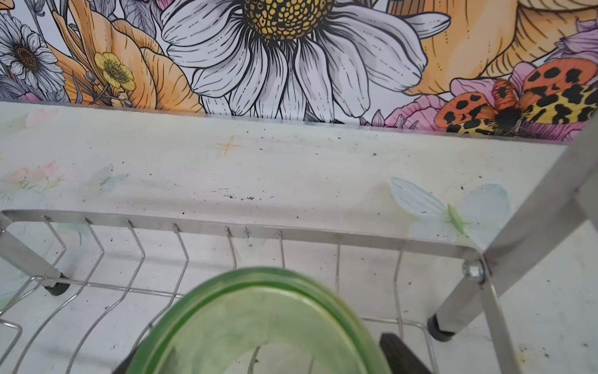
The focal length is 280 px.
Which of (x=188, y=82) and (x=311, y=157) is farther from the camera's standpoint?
(x=188, y=82)

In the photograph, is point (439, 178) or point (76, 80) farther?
point (76, 80)

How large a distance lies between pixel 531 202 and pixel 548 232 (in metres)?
0.01

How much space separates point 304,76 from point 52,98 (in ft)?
1.53

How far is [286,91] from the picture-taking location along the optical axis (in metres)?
0.38

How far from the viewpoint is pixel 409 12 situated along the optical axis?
29.2 cm

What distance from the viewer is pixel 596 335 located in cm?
20.7

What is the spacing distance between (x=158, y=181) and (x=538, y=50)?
409 millimetres

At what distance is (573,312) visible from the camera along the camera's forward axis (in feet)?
0.71

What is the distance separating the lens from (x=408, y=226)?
0.26 metres

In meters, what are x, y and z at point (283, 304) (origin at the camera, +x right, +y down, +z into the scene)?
(-0.005, 0.030, 0.076)

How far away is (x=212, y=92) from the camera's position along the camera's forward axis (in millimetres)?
397

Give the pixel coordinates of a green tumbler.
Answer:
(255, 337)

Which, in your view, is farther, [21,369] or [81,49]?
[81,49]

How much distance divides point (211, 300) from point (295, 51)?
319 mm

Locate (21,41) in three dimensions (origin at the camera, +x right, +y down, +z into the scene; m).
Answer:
(-0.435, -0.214, 0.398)

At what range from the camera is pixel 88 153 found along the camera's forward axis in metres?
0.34

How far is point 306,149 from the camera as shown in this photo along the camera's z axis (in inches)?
13.18
